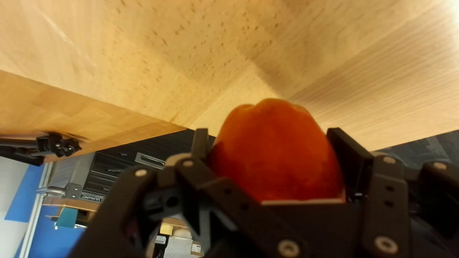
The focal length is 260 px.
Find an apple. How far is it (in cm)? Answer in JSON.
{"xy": [276, 153], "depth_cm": 11.7}
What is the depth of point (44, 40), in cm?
17.2
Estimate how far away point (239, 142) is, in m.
0.124
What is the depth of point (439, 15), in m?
0.112
